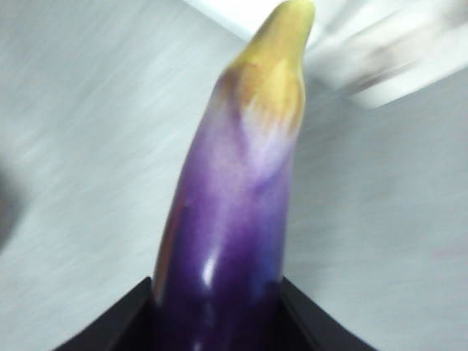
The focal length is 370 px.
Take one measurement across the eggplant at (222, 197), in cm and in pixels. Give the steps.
Actual size ≈ 2.9 cm
Endpoints: (176, 192), (286, 204)
Size in the image = √((286 − 176)² + (204 − 192)²) = 111 px
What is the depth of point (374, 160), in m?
0.287
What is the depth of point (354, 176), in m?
0.285
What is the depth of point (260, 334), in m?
0.086
